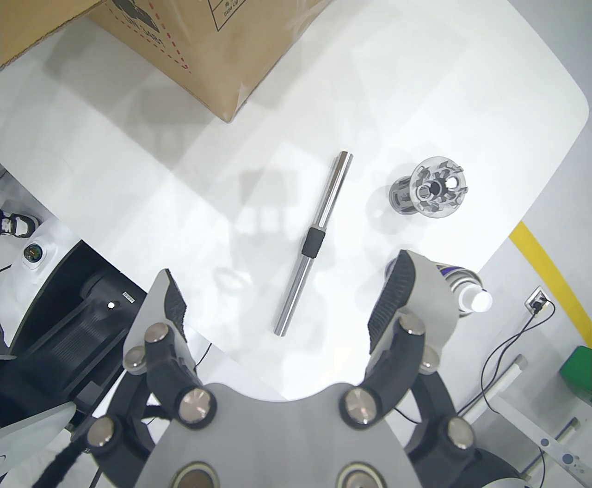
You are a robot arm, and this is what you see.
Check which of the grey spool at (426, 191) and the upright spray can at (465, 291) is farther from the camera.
The grey spool
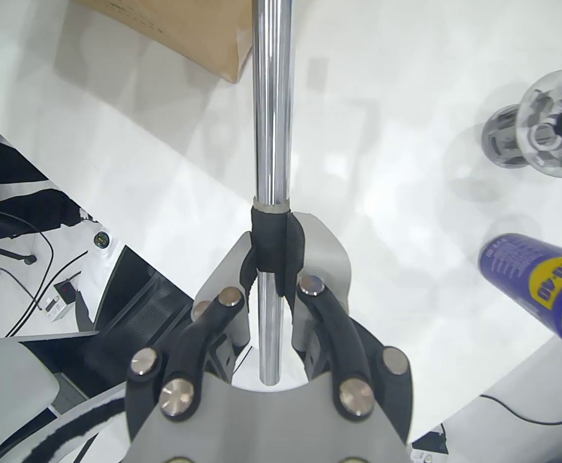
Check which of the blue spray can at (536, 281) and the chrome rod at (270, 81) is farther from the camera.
The blue spray can
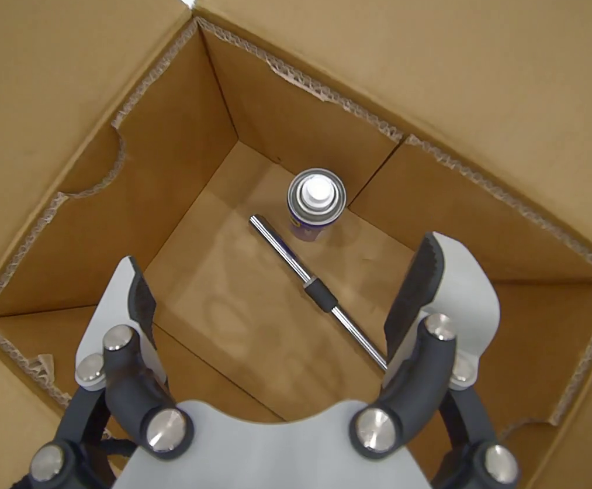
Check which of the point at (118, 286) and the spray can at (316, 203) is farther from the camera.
The spray can at (316, 203)
